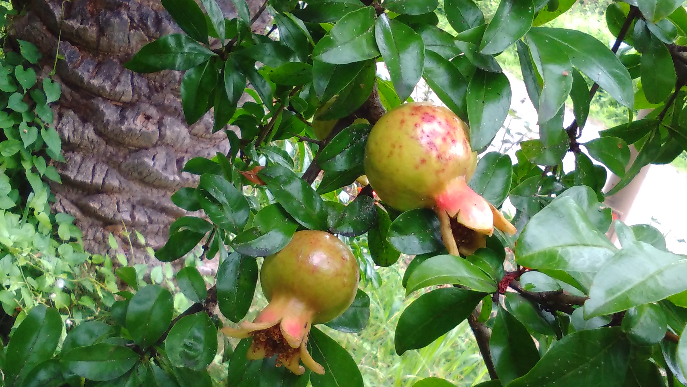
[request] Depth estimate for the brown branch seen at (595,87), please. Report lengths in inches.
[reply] 13.5 in
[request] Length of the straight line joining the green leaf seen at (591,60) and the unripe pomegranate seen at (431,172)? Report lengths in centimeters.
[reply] 9.2 cm
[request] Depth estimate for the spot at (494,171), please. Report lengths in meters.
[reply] 0.290 m
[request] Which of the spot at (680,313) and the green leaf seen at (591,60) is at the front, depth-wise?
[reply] the spot at (680,313)
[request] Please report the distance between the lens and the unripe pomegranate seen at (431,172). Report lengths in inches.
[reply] 9.5 in
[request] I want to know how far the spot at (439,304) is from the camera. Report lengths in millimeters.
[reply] 242 mm
